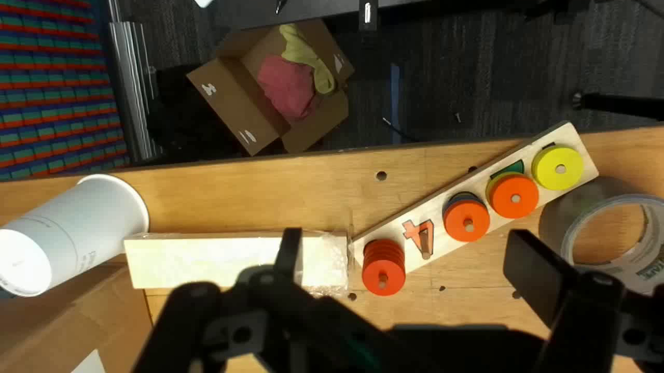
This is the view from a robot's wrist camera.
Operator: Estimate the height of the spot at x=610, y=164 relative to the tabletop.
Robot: approximately 0.0 cm
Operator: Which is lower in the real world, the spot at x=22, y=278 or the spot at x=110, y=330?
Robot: the spot at x=110, y=330
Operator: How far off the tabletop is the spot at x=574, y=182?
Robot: approximately 2.5 cm
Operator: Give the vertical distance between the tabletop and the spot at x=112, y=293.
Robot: approximately 4.7 cm
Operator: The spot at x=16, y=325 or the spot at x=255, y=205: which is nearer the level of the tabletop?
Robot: the spot at x=255, y=205
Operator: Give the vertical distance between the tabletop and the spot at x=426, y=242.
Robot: approximately 1.7 cm
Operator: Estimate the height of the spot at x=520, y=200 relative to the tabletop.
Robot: approximately 3.5 cm
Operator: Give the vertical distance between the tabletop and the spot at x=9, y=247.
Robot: approximately 10.8 cm
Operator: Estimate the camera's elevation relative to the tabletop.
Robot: approximately 33.9 cm
